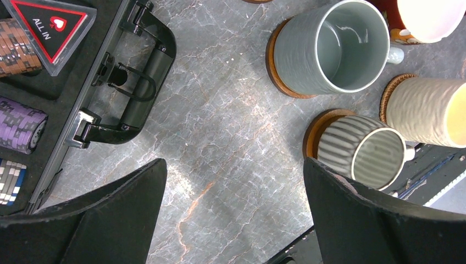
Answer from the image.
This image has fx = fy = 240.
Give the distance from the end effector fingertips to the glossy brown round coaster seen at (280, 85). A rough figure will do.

The glossy brown round coaster seen at (280, 85) is 19 cm away.

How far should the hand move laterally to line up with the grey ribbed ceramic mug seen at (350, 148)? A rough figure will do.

For the grey ribbed ceramic mug seen at (350, 148): 14 cm to the right.

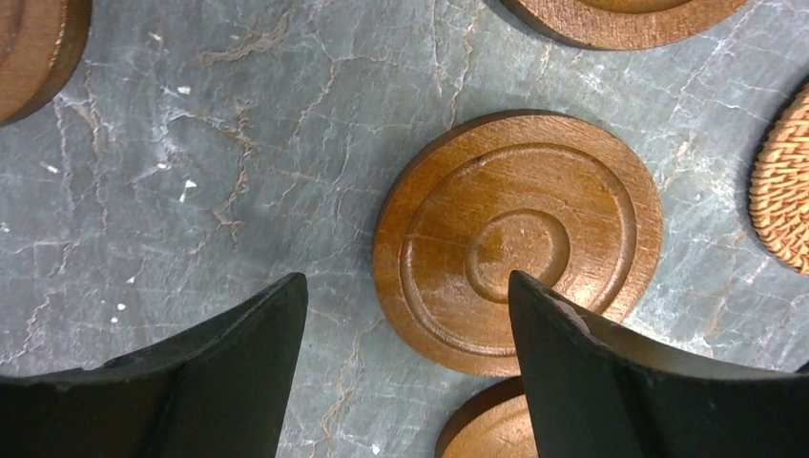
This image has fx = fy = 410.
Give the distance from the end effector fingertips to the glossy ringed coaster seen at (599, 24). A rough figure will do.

The glossy ringed coaster seen at (599, 24) is 10 cm away.

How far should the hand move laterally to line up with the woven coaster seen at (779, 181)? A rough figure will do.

For the woven coaster seen at (779, 181): 14 cm to the right.

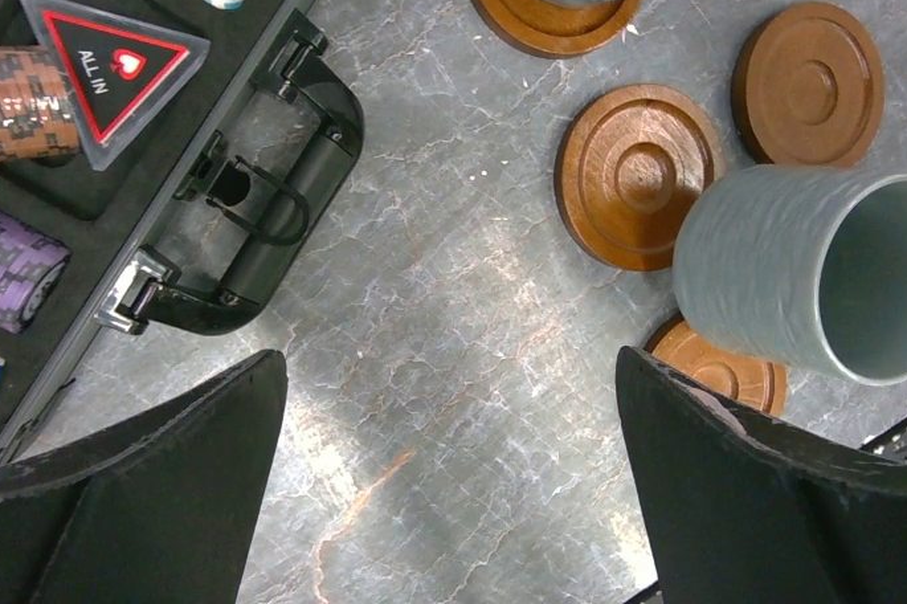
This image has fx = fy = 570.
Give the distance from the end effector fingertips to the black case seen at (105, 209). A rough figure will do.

The black case seen at (105, 209) is 18 cm away.

